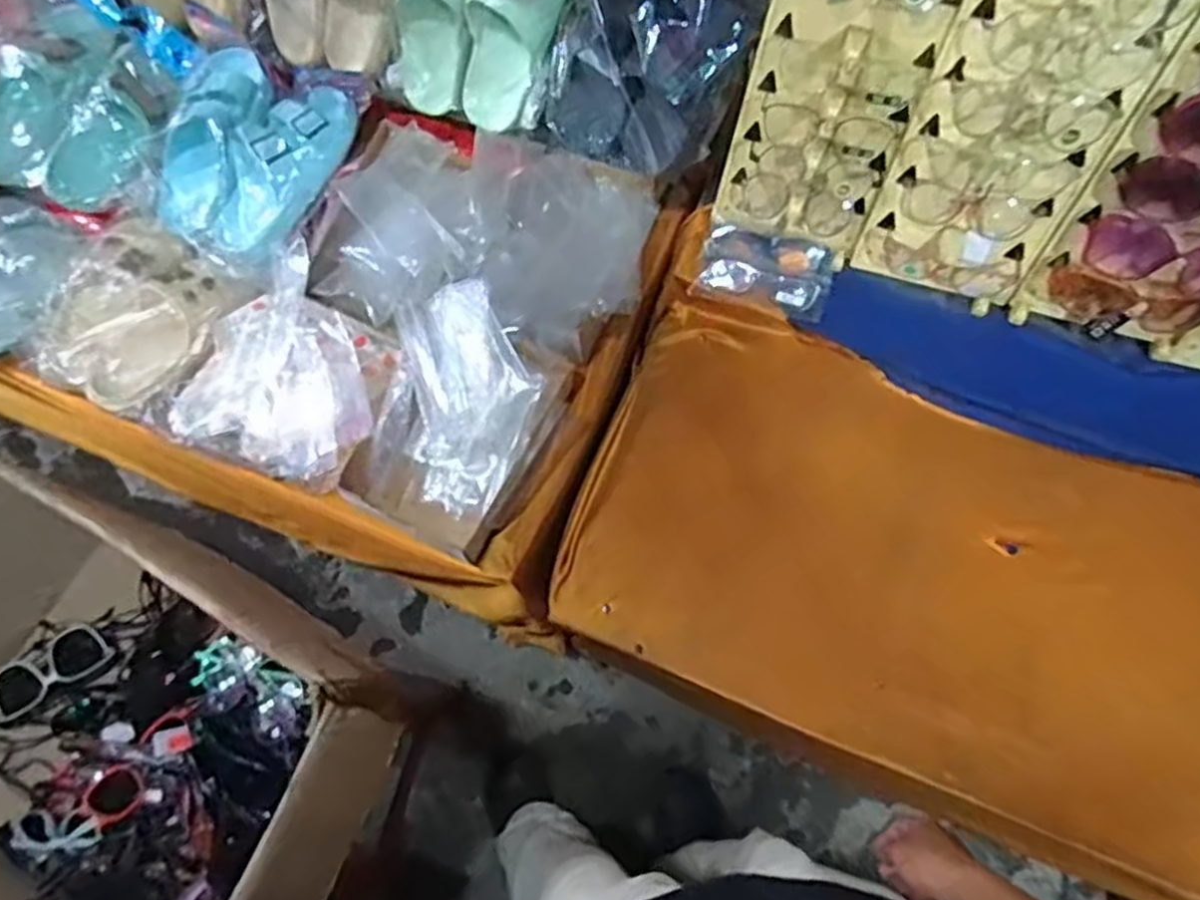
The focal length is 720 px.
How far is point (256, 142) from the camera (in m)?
0.848
